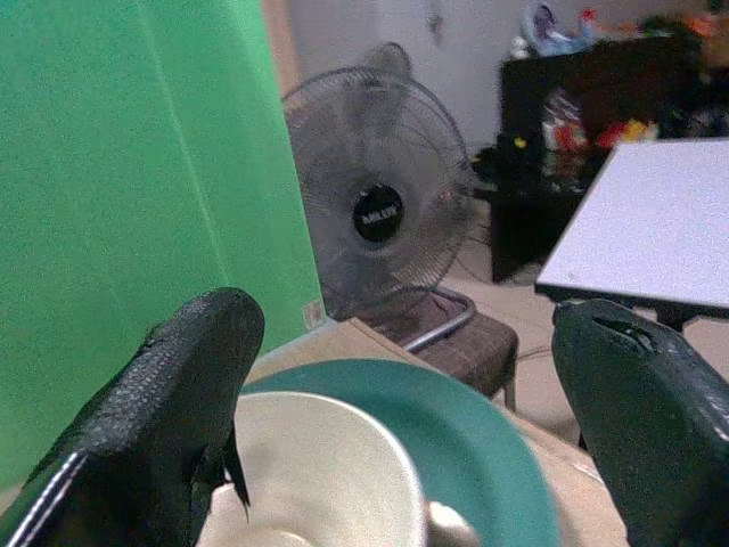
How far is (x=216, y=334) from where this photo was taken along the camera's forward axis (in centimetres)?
7.8

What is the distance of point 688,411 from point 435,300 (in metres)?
0.82

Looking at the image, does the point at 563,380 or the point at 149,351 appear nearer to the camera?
the point at 149,351

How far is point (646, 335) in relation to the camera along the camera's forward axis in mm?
76

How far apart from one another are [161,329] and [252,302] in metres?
0.02

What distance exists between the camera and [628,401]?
0.07 meters

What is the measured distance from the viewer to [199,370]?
71mm

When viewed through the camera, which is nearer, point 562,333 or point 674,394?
point 674,394

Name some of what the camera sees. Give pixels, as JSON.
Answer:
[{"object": "cream cup", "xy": [324, 472]}, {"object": "teal plate", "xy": [484, 439]}]

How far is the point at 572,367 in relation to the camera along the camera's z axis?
0.300ft

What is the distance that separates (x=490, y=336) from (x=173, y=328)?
0.81 m

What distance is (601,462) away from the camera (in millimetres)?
85

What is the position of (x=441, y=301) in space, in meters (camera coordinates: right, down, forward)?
(0.136, 0.054, 0.874)

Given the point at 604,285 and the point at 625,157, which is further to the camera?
the point at 625,157

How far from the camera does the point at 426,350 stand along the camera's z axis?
799mm

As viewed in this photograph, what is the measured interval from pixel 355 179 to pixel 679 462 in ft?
2.18

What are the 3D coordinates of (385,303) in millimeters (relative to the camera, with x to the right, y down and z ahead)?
(29, 56, 839)

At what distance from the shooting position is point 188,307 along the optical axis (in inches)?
3.24
